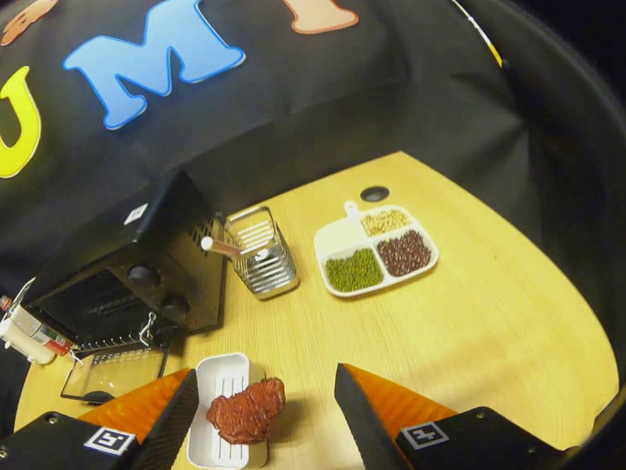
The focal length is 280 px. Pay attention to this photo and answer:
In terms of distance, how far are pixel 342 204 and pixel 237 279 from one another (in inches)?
9.58

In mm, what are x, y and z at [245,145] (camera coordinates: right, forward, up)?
(-136, 544, 222)

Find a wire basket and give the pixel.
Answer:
(264,256)

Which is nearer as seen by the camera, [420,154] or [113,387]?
[113,387]

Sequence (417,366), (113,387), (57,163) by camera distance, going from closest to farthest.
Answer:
(417,366), (113,387), (57,163)

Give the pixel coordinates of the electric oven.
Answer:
[124, 285]

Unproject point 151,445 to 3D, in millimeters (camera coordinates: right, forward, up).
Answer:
(-50, 52, -81)

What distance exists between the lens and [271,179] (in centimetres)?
59.6

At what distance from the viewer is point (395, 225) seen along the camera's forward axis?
381mm

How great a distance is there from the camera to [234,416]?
174mm

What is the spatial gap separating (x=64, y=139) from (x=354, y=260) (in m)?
0.69

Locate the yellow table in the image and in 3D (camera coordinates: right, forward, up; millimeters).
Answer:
(480,328), at (184, 233, -103)

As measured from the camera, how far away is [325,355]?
10.60 inches

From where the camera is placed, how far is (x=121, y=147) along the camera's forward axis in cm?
46.6

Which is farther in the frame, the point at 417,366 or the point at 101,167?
the point at 101,167

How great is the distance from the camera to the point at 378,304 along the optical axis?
30.4 centimetres

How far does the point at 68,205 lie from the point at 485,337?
0.85m

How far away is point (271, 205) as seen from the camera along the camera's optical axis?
0.59 m

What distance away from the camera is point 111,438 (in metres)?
0.04

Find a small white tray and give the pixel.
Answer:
(224, 446)

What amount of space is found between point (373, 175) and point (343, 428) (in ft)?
1.68
